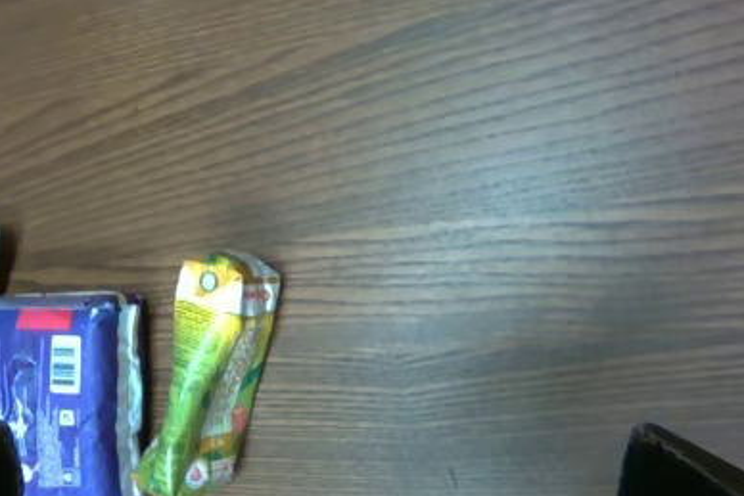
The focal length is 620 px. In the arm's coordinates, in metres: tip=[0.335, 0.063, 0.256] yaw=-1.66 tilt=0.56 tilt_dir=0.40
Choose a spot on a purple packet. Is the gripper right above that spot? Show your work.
Purple packet: pixel (39, 353)
Going straight down, the gripper lands at: (454, 320)
Gap right in the picture: about -0.237 m
Gap up in the picture: about -0.024 m
Picture right, in the arm's axes = (cos(yaw), sin(yaw)) = (cos(-1.66), sin(-1.66)) = (-0.089, -0.996)
Picture up, in the arm's axes = (-sin(yaw), cos(yaw)) = (0.996, -0.089)
Move = gap right * picture right + gap up * picture up = -0.237 * (-0.089, -0.996) + (-0.024) * (0.996, -0.089) = (-0.003, 0.238) m
Target = tip + move = (0.335, 0.063) + (-0.003, 0.238) = (0.332, 0.301) m
Distance to move = sqrt((-0.003)^2 + 0.238^2) = 0.238 m
Lined up (within 0.02 m)? 0.238 >= 0.02, so no
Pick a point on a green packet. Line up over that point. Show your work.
Green packet: pixel (227, 297)
Going straight down, the gripper lands at: (454, 320)
Gap right in the picture: about -0.115 m
Gap up in the picture: about 0.012 m
Picture right, in the arm's axes = (cos(yaw), sin(yaw)) = (cos(-1.66), sin(-1.66)) = (-0.089, -0.996)
Picture up, in the arm's axes = (-sin(yaw), cos(yaw)) = (0.996, -0.089)
Move = gap right * picture right + gap up * picture up = -0.115 * (-0.089, -0.996) + 0.012 * (0.996, -0.089) = (0.022, 0.113) m
Target = tip + move = (0.335, 0.063) + (0.022, 0.113) = (0.357, 0.176) m
Distance to move = sqrt(0.022^2 + 0.113^2) = 0.115 m
Lined up already (within 0.02 m)? 0.115 >= 0.02, so no
